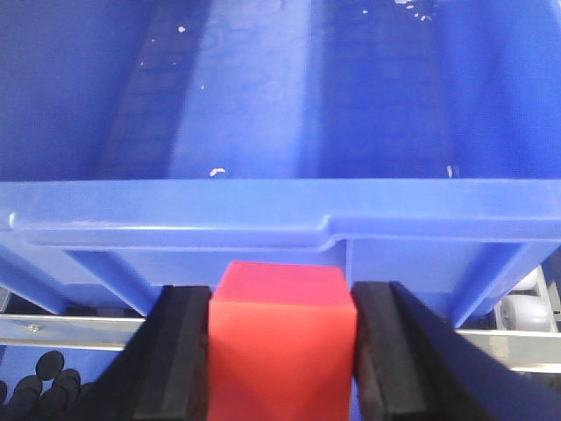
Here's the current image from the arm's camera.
Looking at the red block at x=280, y=337 and point x=484, y=253, the one further back is point x=484, y=253.
Looking at point x=461, y=215 and point x=415, y=251, the one further back is point x=415, y=251.
Looking at point x=253, y=213 and point x=417, y=282, the one further back is point x=417, y=282.
Looking at point x=526, y=154 and point x=245, y=365, the one further back is point x=526, y=154.
